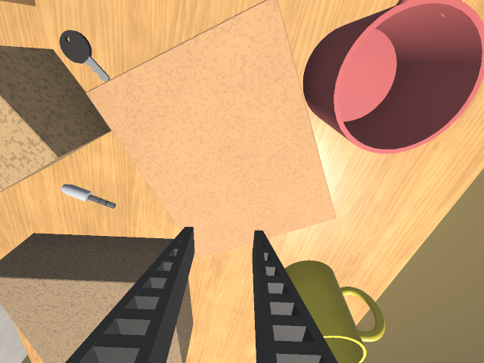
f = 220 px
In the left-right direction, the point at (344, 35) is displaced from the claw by 7.4 centimeters right.
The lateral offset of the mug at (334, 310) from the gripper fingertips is 11.2 centimeters right.
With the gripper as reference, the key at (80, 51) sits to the left.
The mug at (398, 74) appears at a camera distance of 19.3 centimeters.
